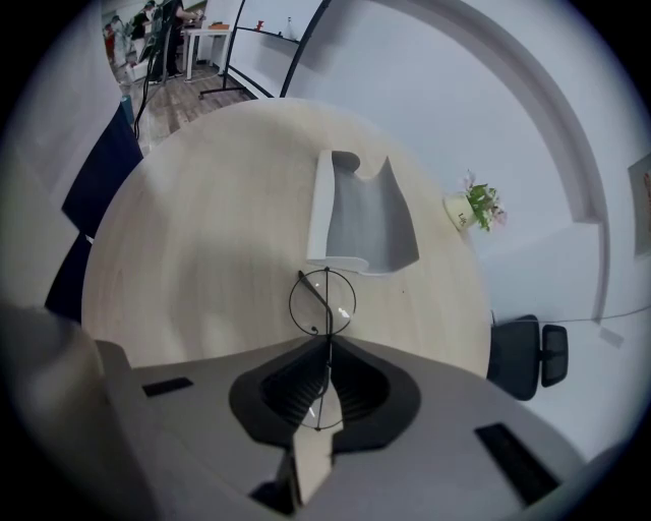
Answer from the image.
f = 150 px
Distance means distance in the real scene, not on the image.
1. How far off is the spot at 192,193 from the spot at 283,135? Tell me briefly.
Close to 15.2 centimeters.
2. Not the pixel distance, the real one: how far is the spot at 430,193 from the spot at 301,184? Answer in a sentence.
It comes to 41.6 centimeters.
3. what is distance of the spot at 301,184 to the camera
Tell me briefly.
16.7 centimeters.
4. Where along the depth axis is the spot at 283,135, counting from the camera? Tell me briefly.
18.1 centimeters or so.
